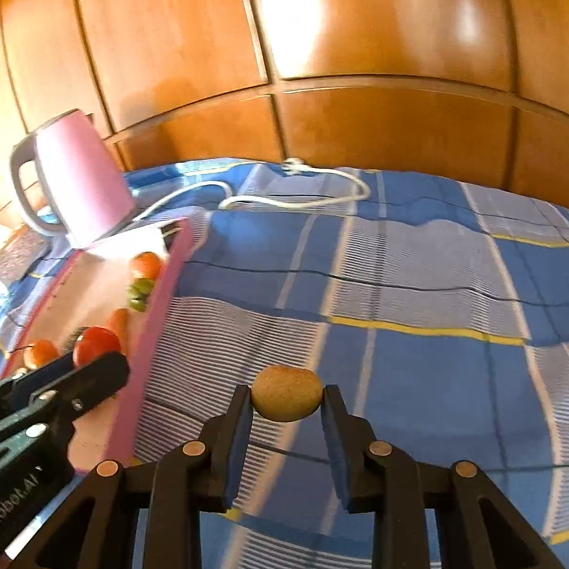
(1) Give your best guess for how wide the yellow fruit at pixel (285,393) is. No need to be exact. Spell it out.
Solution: three centimetres
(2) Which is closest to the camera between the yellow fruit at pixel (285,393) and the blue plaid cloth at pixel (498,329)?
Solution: the yellow fruit
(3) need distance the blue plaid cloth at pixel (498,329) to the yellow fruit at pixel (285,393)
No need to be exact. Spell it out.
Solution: eighteen centimetres
